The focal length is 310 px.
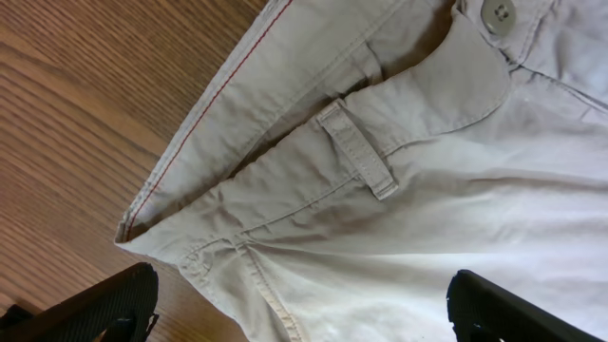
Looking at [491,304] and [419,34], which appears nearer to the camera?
[491,304]

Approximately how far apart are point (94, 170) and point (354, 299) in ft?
0.610

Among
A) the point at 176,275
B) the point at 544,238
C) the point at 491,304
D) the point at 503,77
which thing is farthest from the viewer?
the point at 176,275

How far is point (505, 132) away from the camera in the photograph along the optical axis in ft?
0.513

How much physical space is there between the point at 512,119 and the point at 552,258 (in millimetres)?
92

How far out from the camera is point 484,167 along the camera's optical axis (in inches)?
6.52

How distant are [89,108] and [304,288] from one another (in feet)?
0.559

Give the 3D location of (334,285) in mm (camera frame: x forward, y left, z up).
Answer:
(195, -19, -72)

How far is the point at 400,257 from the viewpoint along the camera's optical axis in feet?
0.616

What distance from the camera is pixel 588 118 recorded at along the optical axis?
151 millimetres

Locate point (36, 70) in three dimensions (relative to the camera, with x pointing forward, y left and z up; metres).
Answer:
(0.175, 0.154, 0.058)

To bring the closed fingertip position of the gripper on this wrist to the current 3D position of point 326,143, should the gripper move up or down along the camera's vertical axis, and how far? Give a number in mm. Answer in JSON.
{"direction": "up", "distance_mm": 49}

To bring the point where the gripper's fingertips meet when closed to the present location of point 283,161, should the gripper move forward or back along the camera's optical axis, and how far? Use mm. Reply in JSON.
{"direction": "forward", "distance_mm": 81}

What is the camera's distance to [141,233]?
202mm

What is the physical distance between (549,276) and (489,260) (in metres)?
0.039

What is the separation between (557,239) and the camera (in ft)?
0.574

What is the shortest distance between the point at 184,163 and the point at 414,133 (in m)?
0.132

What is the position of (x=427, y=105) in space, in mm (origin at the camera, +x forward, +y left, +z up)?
(155, -62, 33)

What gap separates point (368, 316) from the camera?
0.206 m

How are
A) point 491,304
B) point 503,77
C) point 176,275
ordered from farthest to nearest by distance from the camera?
point 176,275 > point 503,77 > point 491,304

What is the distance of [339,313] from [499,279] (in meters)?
0.103

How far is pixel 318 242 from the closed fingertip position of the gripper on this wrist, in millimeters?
96

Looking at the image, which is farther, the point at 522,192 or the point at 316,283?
the point at 316,283

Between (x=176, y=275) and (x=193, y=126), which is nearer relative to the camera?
(x=193, y=126)

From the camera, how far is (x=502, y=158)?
162 mm

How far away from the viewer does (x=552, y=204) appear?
168mm

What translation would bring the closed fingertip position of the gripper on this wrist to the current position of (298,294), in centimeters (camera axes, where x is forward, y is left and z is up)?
(10.8, 0.3, -4.7)
